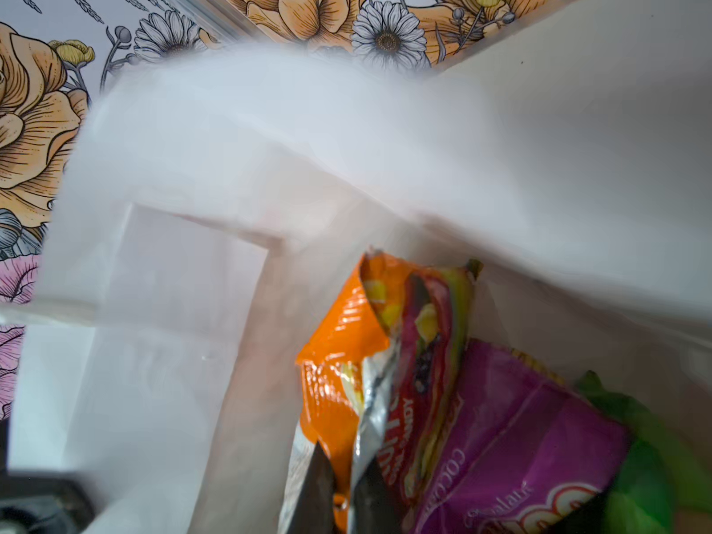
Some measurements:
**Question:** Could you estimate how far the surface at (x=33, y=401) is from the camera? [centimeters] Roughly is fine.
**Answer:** about 7 centimeters

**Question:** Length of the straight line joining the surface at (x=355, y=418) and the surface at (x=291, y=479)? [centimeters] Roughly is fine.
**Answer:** about 4 centimeters

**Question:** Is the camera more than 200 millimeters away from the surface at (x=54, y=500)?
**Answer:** no

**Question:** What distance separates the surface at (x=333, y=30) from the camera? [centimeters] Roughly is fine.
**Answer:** about 51 centimeters

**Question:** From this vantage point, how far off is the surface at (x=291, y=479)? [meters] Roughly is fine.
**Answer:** about 0.09 meters

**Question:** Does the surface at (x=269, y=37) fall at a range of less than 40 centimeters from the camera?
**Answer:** no

